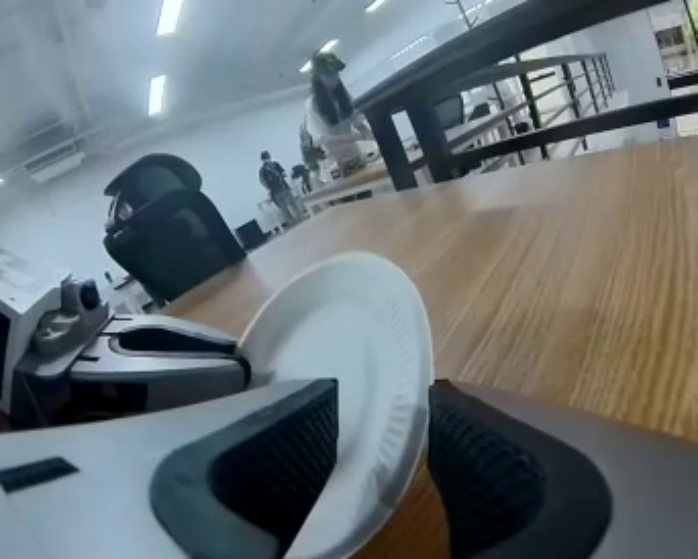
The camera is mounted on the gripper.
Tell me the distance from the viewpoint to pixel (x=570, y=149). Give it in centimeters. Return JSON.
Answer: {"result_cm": 208.1}
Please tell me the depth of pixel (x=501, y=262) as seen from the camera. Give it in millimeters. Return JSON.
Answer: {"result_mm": 246}
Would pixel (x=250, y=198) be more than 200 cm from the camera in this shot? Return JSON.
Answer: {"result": true}
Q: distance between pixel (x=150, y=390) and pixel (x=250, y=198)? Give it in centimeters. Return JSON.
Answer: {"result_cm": 633.9}
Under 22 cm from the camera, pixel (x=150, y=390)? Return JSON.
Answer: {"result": true}
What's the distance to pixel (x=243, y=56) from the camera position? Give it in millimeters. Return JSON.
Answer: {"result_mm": 4585}
